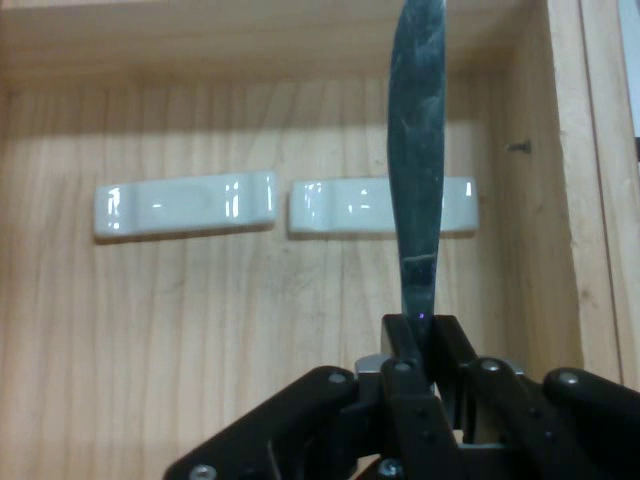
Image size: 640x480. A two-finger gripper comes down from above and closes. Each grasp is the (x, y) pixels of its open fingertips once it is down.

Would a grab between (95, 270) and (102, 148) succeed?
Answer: No

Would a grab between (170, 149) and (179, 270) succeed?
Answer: Yes

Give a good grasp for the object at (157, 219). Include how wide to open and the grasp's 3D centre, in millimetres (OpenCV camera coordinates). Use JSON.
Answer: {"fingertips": [[186, 165], [188, 249]], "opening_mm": 56, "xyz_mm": [-84, -21, 384]}

